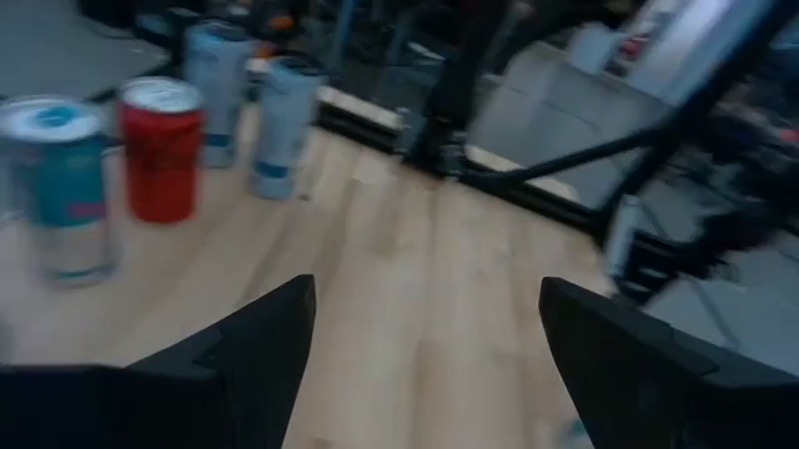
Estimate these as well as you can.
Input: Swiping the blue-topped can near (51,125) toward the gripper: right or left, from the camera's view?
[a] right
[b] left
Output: [a]
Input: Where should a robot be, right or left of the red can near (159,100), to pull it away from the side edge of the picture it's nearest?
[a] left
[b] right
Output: [b]
